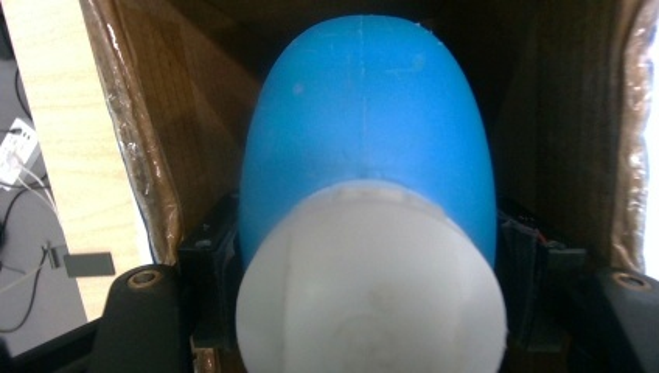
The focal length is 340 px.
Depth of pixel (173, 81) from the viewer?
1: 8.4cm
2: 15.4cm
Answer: 1
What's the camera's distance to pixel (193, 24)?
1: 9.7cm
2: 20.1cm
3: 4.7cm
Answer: 1
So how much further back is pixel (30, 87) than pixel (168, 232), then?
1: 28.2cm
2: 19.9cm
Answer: 2
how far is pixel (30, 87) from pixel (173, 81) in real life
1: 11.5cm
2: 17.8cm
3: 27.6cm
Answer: 3
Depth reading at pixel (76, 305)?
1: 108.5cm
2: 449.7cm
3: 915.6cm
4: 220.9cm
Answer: 1
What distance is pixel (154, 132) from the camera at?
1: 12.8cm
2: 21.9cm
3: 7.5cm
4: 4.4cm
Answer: 3
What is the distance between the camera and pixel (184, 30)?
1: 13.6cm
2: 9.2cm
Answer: 2
